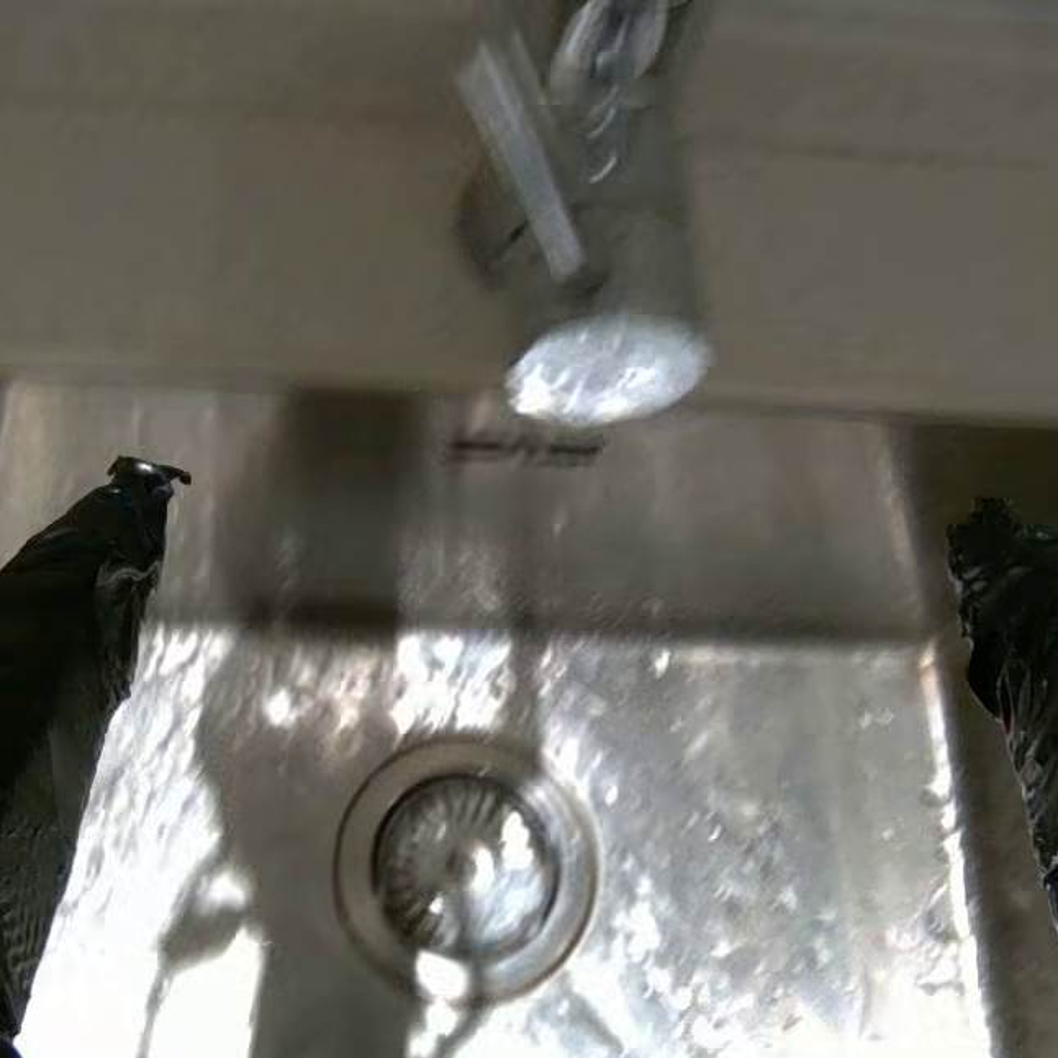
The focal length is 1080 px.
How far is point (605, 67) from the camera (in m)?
0.246
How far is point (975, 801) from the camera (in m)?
0.484
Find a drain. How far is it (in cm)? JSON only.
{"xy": [464, 845], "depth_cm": 47.2}
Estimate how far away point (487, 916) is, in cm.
46.2
